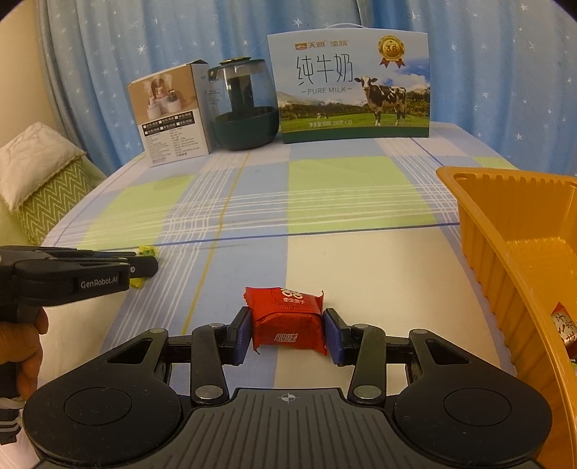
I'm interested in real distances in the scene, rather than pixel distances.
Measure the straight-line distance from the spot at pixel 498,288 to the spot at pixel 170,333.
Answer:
22.8 centimeters
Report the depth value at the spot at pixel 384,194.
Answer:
28.3 centimeters
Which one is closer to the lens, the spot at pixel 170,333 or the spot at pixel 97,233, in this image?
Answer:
the spot at pixel 170,333
